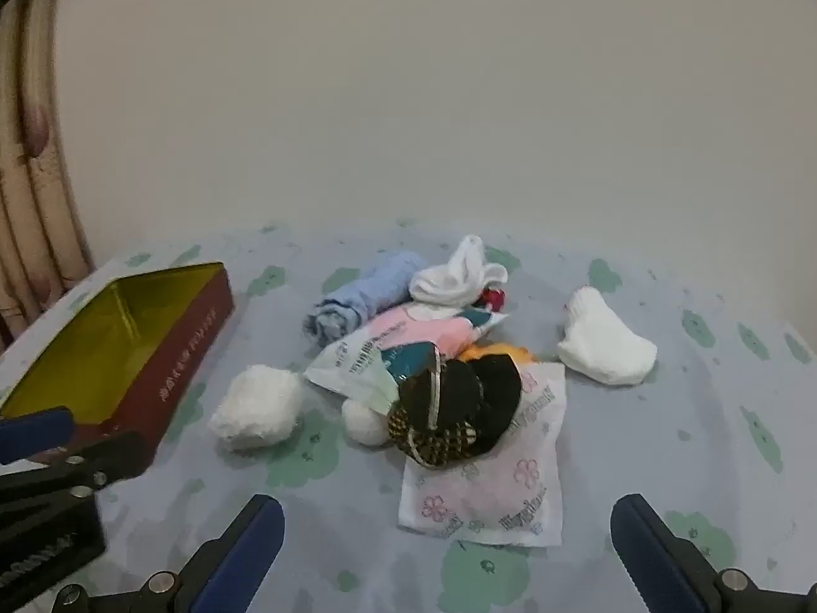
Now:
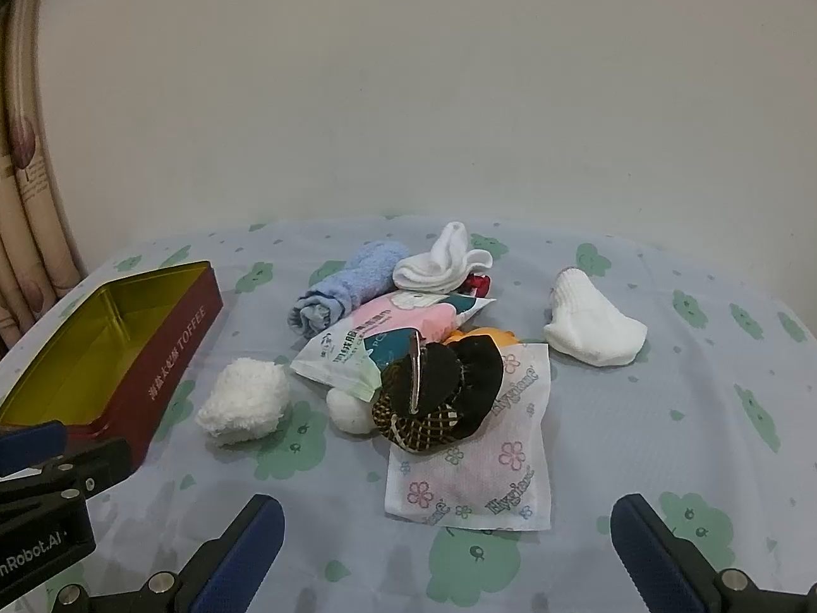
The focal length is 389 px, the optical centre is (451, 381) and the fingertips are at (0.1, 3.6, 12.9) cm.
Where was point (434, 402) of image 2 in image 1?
[453, 419]
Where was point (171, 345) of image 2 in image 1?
[183, 346]
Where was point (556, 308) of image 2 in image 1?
[569, 326]
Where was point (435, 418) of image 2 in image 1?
[453, 435]
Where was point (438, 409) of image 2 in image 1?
[456, 425]
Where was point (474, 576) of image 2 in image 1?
[484, 589]
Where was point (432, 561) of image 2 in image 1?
[444, 574]
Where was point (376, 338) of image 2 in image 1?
[394, 350]
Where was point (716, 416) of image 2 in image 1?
[721, 436]
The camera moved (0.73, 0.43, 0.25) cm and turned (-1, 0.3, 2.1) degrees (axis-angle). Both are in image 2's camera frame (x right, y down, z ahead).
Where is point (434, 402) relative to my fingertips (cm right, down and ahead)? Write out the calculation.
Same point in image 1: (453, 419)
Lens distortion: small
Without the rotation = (453, 419) rotated by (1, -0.3, -2.1) degrees = (452, 412)
Disparity in x = 452 − 434 = 18 px
Pixels from centre = 452 − 451 = 1 px
Depth = (focal length × move right − pixels from centre × move ahead) ÷ disparity = (389 × 0.73 − 1 × 0.25) ÷ 18 = (283.97 − 0.25) ÷ 18 = 283.72 ÷ 18 = 15.8 cm
Right of the camera = (x − centre x) × depth ÷ focal length = (434 − 451) × 15.8 ÷ 389 = -0.7 cm
Down from the camera = (y − centre y) × depth ÷ focal length = (402 − 381) × 15.8 ÷ 389 = 0.9 cm
Offset = (right, down, depth) − fingertips = (-0.7, 0.9, 15.8) − (0.1, 3.6, 12.9) = (-0.8, -2.7, 2.9) cm
Between the fingers? no
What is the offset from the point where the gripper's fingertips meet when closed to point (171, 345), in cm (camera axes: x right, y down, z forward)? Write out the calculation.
Same point in image 1: (183, 346)
Lens distortion: too large to triangulate
Depth ≈ 23.0 cm
Right of the camera ≈ -20.5 cm
Down from the camera ≈ -2.6 cm
Offset = (right, down, depth) − fingertips = (-20.5, -2.6, 23.0) − (0.1, 3.6, 12.9) = (-20.6, -6.2, 10.1) cm
Between the fingers? no
